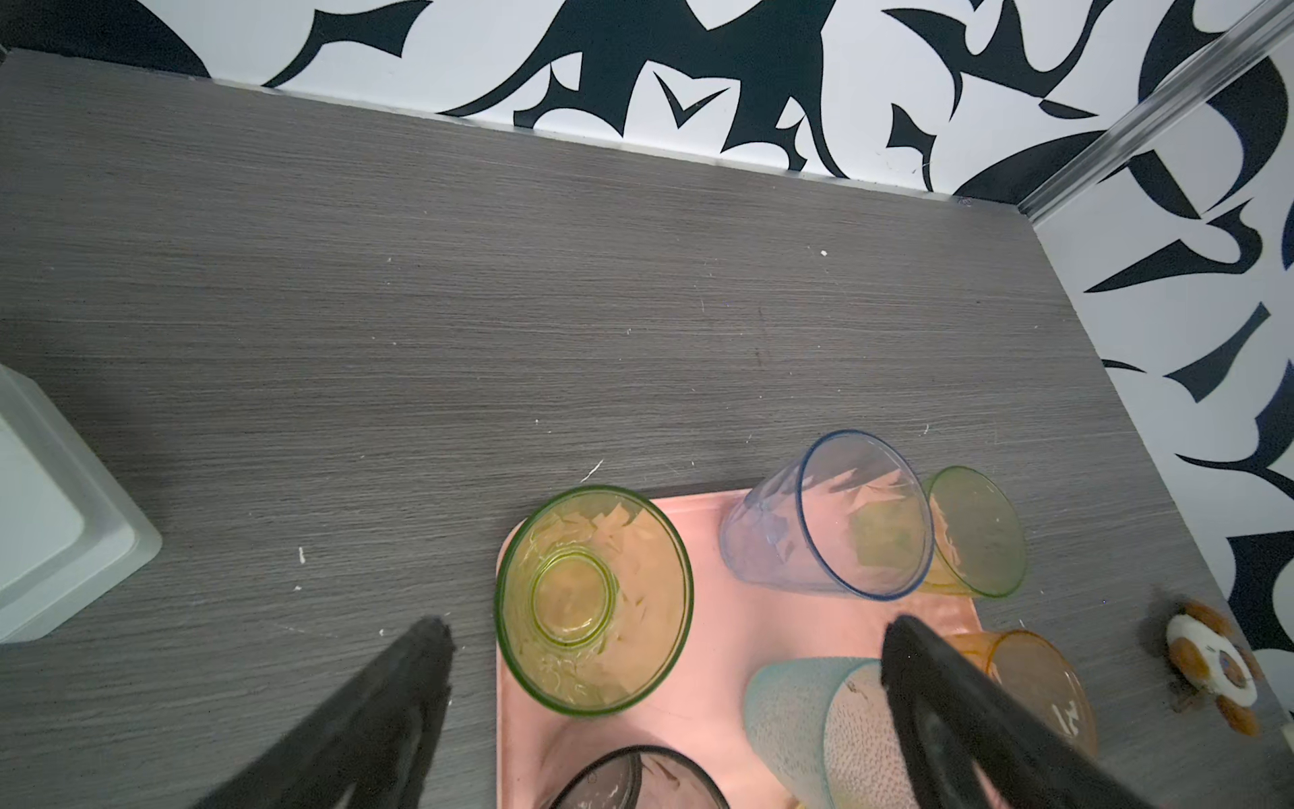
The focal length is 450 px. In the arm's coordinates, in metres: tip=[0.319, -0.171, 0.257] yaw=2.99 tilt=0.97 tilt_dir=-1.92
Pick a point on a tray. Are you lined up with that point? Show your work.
Tray: at (784, 625)
Where the gripper would land if lowered straight down: (560, 641)
Error right in the image ~ 0.168 m
Error up in the image ~ 0.008 m
Image right, in the arm's axes = (cos(yaw), sin(yaw)) = (cos(2.99), sin(2.99)) = (-0.989, 0.151)
Image up, in the arm's axes = (-sin(yaw), cos(yaw)) = (-0.151, -0.989)
Move = error right * image right + error up * image up = 0.168 * (-0.989, 0.151) + 0.008 * (-0.151, -0.989) = (-0.167, 0.017) m
New position = tip + move = (0.319, -0.171) + (-0.167, 0.017) = (0.152, -0.154) m
Length of the move = sqrt((-0.167)**2 + 0.017**2) = 0.168 m
Lined up (within 0.02 m)? 0.168 >= 0.02, so no
